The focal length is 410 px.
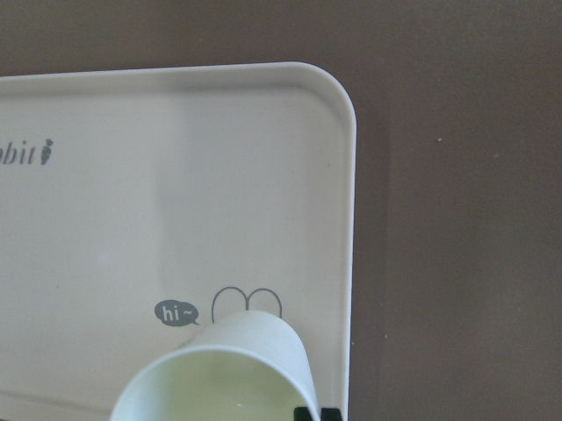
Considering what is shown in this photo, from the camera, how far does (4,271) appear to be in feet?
0.89

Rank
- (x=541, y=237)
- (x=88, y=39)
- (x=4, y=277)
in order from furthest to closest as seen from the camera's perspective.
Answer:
(x=4, y=277) → (x=88, y=39) → (x=541, y=237)

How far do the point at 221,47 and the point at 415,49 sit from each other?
0.10 meters

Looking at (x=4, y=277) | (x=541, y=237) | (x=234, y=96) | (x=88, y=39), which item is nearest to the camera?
(x=541, y=237)

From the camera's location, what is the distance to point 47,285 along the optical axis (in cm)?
26.3

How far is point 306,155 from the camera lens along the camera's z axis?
22.0 cm

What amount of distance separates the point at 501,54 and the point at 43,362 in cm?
32.6

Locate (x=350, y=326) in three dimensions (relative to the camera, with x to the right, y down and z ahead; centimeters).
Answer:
(3.7, 6.4, 22.1)

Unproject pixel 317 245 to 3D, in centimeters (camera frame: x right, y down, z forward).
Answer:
(1.9, 2.0, 22.1)

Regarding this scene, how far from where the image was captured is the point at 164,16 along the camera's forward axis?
0.24 meters

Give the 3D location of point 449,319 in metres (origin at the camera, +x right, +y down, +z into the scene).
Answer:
(0.086, 0.057, 0.209)

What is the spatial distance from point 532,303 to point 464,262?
37mm

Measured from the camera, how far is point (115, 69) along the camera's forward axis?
24.6 cm

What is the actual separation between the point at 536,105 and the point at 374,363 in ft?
0.51

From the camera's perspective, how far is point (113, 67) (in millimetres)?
246

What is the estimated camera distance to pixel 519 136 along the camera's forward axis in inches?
7.76

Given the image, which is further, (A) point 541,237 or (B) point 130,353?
(B) point 130,353

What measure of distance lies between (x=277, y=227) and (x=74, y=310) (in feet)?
0.48

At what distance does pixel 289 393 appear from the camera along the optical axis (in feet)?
0.68

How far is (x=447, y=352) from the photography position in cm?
21.0

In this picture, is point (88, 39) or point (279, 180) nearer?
point (279, 180)

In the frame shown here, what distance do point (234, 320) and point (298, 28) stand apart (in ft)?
0.52

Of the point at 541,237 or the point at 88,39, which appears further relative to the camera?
the point at 88,39
